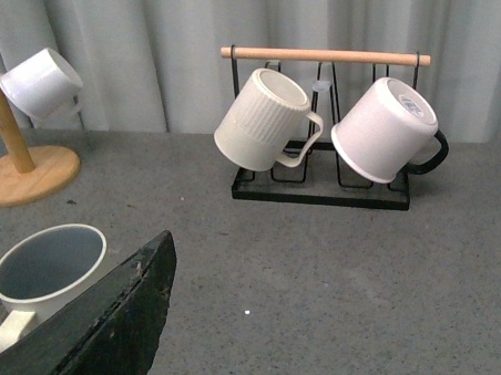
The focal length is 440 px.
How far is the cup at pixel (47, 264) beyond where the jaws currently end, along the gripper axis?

About 19.7 centimetres.

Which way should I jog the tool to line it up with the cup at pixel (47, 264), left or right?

left

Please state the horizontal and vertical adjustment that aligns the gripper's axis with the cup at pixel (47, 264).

23.7 centimetres to the left, then 20.9 centimetres down.

